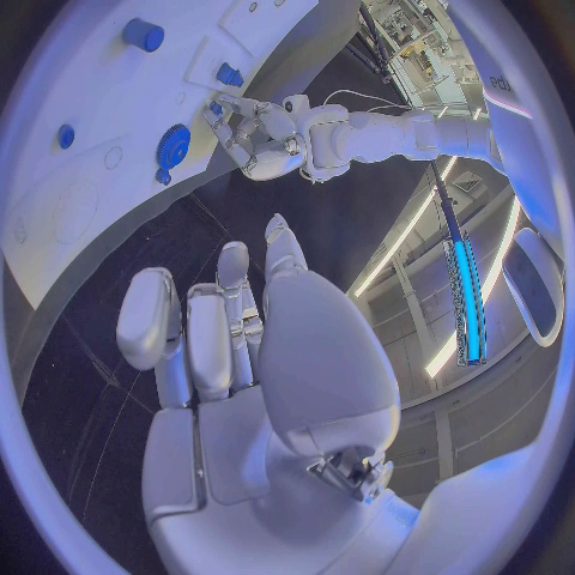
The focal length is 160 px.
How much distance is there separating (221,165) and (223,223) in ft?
1.294

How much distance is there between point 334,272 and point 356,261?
0.182 meters

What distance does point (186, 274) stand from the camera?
577 mm

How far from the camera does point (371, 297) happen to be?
2.833 metres

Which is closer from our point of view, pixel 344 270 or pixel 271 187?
pixel 271 187

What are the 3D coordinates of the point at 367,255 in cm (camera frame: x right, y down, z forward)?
(62.3, -18.5, 108.8)

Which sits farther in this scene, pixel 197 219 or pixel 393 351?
pixel 393 351

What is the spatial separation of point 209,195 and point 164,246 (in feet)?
0.975

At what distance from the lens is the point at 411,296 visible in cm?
184.2

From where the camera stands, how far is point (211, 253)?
0.678 m

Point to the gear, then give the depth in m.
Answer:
[171,146], 0.164 m

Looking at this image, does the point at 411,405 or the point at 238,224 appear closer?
the point at 238,224

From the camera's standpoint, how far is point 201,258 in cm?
64.0

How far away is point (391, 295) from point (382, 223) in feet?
6.449

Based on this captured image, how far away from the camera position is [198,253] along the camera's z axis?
24.84 inches

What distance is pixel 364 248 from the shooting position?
106.3 cm

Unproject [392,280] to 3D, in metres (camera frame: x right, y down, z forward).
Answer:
(2.016, -0.092, 2.575)

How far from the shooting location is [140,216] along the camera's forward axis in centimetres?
21.0
